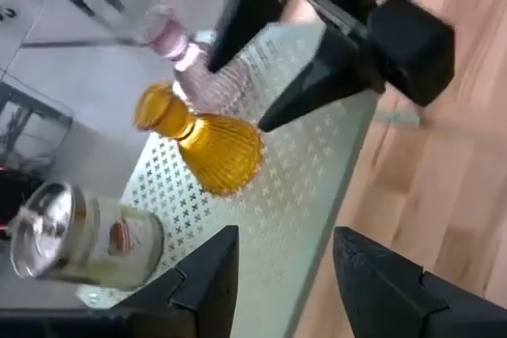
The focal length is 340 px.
the amber bell-shaped holder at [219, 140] horizontal offset from tool tip:
Left: 0.038 metres.
distance from camera to the amber bell-shaped holder:
0.259 metres.
